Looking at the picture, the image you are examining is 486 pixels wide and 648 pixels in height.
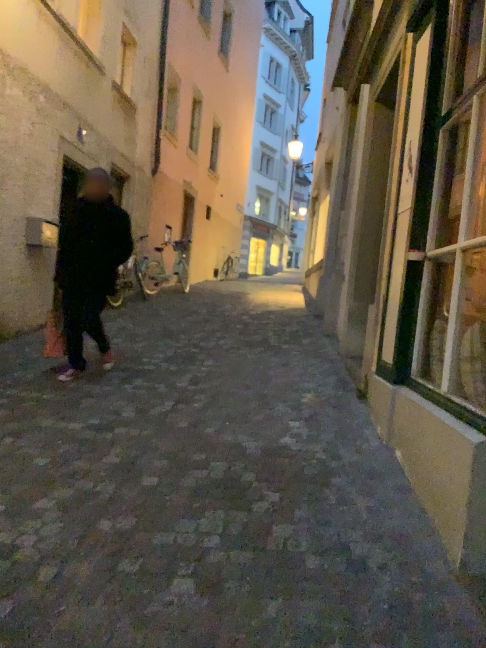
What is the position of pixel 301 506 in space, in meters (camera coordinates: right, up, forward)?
(0.28, -0.89, 2.55)

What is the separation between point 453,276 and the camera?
2793 millimetres

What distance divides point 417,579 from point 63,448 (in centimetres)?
197

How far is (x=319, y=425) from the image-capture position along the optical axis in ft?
12.0

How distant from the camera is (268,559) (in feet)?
6.97

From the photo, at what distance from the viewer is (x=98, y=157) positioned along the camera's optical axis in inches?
170

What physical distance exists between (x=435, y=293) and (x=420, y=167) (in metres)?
0.81

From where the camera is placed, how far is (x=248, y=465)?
296 centimetres

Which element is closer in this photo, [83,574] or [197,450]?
[83,574]

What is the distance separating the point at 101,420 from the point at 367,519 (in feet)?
6.04

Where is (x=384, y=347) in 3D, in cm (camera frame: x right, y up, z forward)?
(90, -19, 341)

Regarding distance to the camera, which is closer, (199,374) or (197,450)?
(197,450)

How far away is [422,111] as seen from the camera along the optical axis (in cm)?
334

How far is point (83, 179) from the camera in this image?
4172mm

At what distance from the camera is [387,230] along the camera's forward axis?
3.54 metres

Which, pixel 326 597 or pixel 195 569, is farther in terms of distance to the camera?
pixel 195 569

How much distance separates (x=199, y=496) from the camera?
261 cm

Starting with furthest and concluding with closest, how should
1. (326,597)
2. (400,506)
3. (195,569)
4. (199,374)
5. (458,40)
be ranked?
1. (199,374)
2. (458,40)
3. (400,506)
4. (195,569)
5. (326,597)

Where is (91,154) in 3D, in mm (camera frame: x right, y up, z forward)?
(-1179, 1270, 4230)

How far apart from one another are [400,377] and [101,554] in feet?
6.35

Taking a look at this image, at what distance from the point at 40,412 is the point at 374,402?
7.30 ft

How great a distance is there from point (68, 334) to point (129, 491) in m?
2.01

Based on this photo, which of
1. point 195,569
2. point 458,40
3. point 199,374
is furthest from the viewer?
point 199,374
